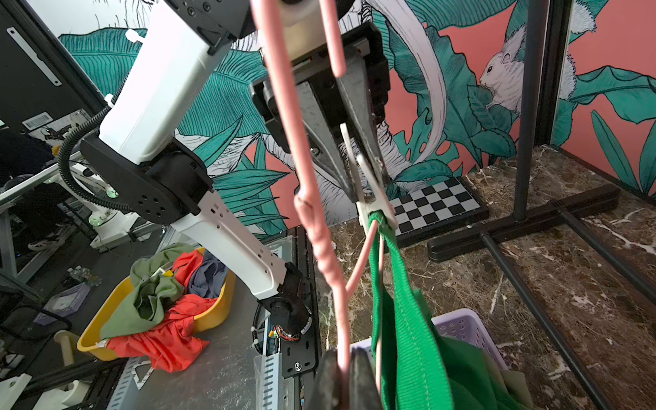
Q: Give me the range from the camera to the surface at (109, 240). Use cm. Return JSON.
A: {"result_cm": 115}
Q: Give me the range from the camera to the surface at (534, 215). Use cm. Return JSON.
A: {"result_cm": 54}
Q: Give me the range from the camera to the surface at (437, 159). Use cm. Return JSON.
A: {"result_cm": 78}
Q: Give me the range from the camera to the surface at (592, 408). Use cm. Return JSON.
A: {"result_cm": 34}
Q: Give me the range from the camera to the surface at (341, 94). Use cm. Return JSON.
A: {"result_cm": 18}
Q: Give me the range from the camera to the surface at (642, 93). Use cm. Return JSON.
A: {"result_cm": 50}
